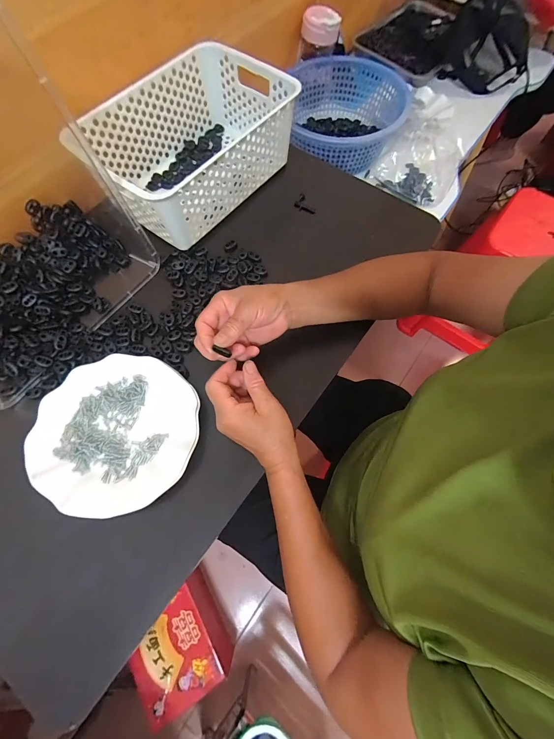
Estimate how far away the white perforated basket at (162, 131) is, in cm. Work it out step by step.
Endpoints: (119, 193), (298, 80)
True span ~ 32.9 cm
Apparent span = sqrt((298 - 119)**2 + (193 - 80)**2) = 212 px
Focal length ~ 300 px
Depth = focal length * true span / apparent span = 300 * 32.9 / 212 = 46.6 cm
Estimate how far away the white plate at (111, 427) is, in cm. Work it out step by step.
Endpoints: (25, 437), (198, 436)
True span ~ 20.6 cm
Apparent span = sqrt((198 - 25)**2 + (437 - 436)**2) = 173 px
Depth = focal length * true span / apparent span = 300 * 20.6 / 173 = 35.7 cm
